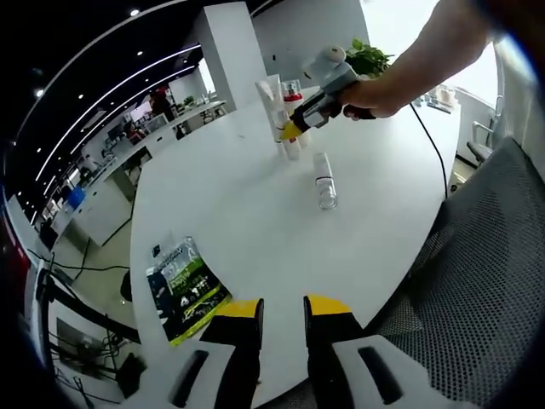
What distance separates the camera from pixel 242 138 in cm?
55.7

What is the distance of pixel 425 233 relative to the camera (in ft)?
0.61

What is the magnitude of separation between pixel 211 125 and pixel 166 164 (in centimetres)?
38.4

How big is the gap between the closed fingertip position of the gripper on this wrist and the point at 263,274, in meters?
0.09

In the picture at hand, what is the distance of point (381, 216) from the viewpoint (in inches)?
8.86

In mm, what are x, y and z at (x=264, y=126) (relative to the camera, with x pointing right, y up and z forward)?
(-61, 321, 593)

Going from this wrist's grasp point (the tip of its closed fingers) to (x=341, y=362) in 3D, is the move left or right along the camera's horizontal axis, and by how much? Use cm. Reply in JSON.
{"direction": "right", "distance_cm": 2.4}

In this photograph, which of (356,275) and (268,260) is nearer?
(356,275)

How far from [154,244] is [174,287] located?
5.39 inches

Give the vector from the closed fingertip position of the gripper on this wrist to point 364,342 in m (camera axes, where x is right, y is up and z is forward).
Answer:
(0.037, -0.002, -0.070)

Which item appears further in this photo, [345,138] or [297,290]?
[345,138]

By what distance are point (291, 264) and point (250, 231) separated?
0.278 feet

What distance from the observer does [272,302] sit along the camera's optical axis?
0.599ft

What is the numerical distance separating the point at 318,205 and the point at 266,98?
24.4 centimetres

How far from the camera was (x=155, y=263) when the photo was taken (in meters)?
0.26

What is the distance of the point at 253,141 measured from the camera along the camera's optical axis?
1.655ft

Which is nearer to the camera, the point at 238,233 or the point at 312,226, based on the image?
the point at 312,226

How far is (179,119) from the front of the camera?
2.14m

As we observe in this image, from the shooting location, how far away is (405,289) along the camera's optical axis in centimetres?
15.8

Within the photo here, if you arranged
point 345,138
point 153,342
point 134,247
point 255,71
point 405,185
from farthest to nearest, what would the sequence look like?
point 255,71, point 345,138, point 134,247, point 405,185, point 153,342

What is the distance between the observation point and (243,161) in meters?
0.43

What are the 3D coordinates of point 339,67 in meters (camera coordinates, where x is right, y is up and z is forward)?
(0.086, 0.218, 0.188)

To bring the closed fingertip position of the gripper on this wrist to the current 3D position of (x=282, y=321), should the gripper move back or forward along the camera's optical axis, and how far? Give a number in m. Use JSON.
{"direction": "forward", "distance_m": 0.041}

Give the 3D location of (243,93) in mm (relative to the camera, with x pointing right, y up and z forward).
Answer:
(-577, 1850, 2230)

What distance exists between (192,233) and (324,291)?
23.7cm

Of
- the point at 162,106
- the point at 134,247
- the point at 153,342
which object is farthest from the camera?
the point at 162,106

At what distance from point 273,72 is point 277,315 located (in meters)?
3.81
